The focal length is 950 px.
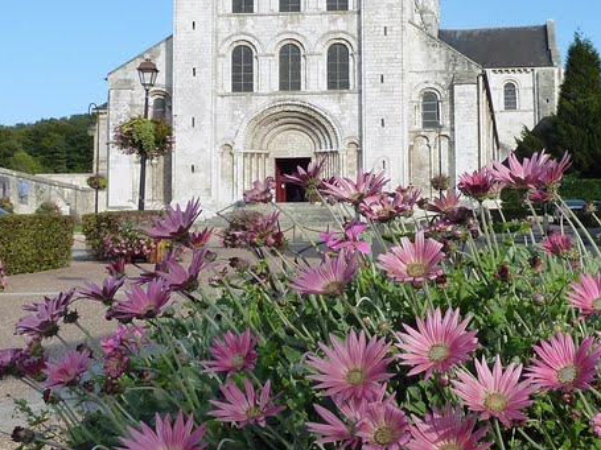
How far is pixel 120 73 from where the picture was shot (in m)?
39.6

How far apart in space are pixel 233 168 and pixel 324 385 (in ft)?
124

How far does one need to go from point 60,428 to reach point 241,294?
649 millimetres

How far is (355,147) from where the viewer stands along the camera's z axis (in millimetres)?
38411

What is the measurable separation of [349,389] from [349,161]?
3724 centimetres

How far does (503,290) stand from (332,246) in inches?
19.5

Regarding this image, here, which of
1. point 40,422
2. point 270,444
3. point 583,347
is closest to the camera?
point 583,347

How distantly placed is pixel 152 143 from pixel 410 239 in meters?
24.9

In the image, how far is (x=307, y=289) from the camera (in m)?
1.90

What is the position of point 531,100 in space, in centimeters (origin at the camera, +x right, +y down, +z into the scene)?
(1484, -797, 6031)

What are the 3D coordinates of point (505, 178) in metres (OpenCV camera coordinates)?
(0.45, -0.10, 2.09)

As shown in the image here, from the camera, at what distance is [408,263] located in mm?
1820

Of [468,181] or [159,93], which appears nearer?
[468,181]

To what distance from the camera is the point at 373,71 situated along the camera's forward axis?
3799cm

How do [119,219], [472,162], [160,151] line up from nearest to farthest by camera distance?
[119,219] → [160,151] → [472,162]

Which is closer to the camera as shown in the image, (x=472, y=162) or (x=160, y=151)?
(x=160, y=151)

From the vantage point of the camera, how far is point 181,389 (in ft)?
7.07

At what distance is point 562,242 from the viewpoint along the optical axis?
228 centimetres

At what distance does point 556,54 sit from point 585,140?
20.3 m

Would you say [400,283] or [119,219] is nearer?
[400,283]

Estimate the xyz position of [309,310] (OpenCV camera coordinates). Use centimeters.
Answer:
(2, 20, 225)

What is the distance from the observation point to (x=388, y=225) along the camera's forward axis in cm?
257

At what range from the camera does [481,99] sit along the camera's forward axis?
129ft
